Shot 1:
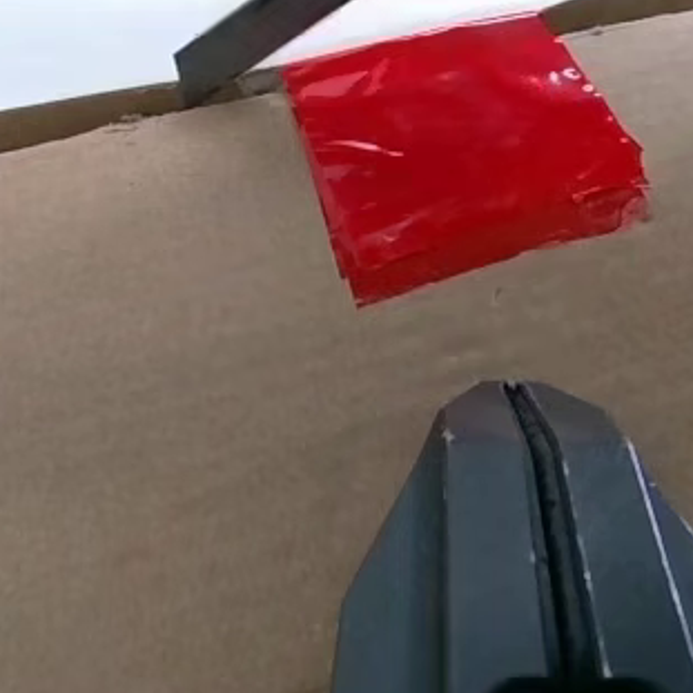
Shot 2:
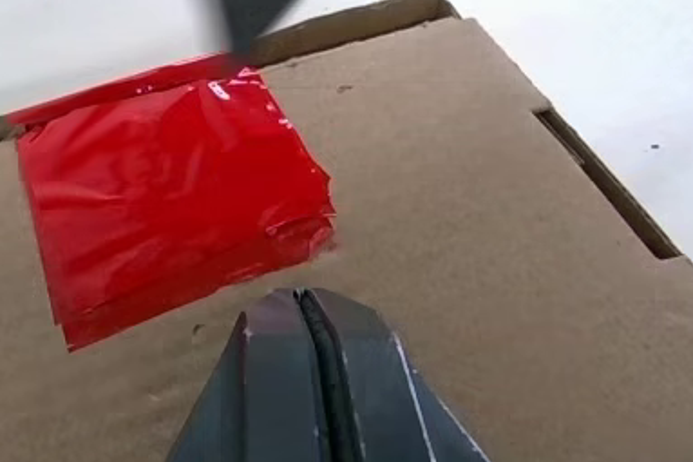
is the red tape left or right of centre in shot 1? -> right
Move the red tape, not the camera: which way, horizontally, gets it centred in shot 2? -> right
